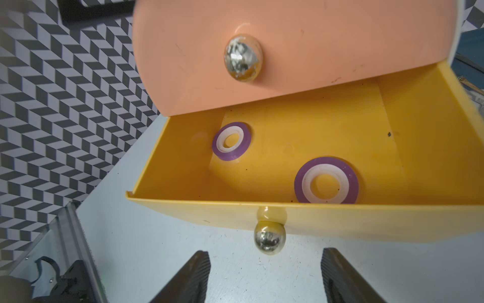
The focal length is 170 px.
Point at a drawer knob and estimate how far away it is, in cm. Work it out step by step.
Pixel: (242, 55)
Opposite edges: (224, 60), (262, 55)
Apparent size = sqrt((262 - 224)**2 + (60 - 55)**2) = 38 px
Actual size ~ 2.1 cm
Depth = focal length * actual size / apparent size = 170 * 2.1 / 38 = 9.4 cm
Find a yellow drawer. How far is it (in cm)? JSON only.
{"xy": [400, 123], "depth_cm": 14.5}
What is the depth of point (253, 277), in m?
0.230
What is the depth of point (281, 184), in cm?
17.9
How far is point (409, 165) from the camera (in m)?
0.137
